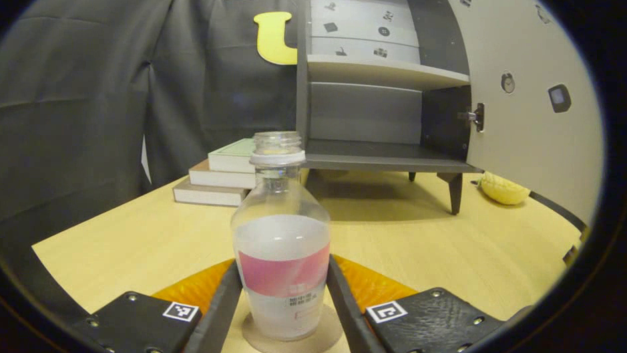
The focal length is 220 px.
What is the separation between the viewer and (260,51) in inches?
28.56

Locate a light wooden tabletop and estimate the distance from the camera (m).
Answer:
[139, 238], 0.289 m

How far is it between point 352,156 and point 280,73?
583 mm

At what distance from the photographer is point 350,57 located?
1.041 ft

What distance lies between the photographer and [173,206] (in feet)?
1.42

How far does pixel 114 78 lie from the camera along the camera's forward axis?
1.650 feet

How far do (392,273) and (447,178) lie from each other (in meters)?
0.26

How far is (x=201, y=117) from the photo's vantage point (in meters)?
0.81

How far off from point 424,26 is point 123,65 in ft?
3.94

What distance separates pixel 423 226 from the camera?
1.267 ft

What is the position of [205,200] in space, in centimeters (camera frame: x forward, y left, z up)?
(45.6, 25.0, -7.0)

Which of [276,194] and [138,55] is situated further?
[138,55]

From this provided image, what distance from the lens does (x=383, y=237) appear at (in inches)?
14.25

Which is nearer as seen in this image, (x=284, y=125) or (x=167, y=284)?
(x=167, y=284)

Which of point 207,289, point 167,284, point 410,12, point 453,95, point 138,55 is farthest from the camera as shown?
point 138,55

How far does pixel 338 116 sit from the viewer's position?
60.2 centimetres

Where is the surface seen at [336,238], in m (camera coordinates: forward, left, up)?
(0.361, -0.042, -0.123)

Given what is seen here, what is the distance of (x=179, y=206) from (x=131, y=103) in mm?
697
